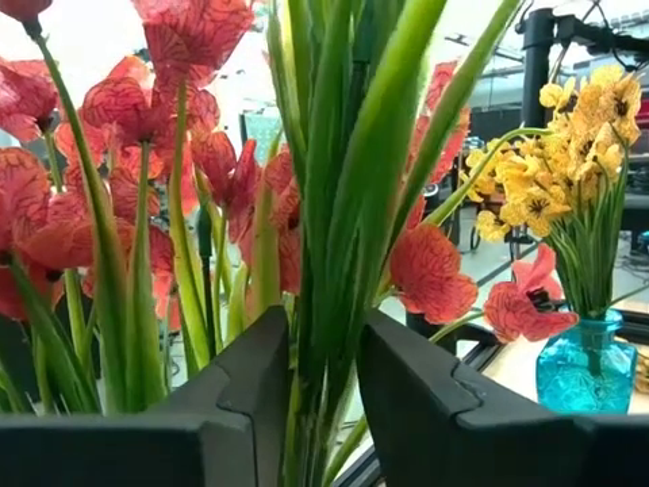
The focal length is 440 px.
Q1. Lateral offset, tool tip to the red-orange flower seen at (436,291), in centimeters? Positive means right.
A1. 3.1

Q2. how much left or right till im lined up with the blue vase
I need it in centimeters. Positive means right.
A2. 24.3

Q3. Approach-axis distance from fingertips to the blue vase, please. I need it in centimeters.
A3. 21.3

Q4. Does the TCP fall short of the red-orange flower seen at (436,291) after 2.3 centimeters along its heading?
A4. Nope

